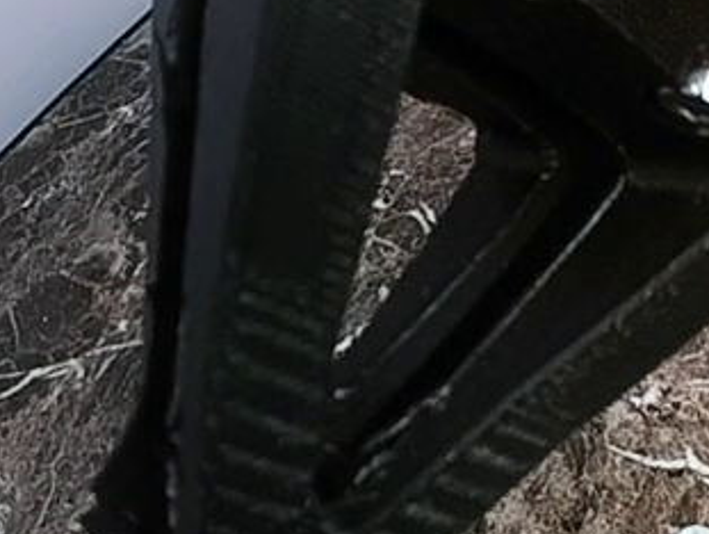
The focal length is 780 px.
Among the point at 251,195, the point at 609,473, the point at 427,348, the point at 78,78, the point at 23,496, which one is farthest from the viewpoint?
the point at 78,78

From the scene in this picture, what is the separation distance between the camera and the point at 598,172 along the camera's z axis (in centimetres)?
7.7

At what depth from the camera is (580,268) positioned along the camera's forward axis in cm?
7.1

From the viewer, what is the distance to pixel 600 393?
0.067 m

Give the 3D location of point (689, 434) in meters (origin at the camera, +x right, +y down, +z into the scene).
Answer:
(0.180, 0.088, 0.387)

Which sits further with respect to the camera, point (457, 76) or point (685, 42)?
point (457, 76)

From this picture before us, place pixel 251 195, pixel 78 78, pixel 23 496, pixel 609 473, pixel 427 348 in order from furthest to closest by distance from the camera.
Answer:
1. pixel 78 78
2. pixel 23 496
3. pixel 609 473
4. pixel 427 348
5. pixel 251 195

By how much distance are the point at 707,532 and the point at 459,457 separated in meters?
0.334

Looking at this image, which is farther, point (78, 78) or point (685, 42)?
point (78, 78)

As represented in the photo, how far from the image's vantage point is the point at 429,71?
8.0cm

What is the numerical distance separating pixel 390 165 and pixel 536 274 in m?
0.469

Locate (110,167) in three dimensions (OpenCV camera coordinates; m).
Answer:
(-0.189, -0.078, 0.584)

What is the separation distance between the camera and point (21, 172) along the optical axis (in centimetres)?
60.0

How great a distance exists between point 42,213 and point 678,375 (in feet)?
1.500

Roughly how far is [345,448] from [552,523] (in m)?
0.333

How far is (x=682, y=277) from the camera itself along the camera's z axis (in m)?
0.063

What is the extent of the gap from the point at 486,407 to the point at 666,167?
0.027 m

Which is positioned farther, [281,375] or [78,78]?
[78,78]

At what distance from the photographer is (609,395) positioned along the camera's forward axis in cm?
6.7

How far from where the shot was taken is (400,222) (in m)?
0.506

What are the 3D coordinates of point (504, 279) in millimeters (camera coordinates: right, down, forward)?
(15, 1, 78)

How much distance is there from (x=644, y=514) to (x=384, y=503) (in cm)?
34.8

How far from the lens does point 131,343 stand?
0.476 m
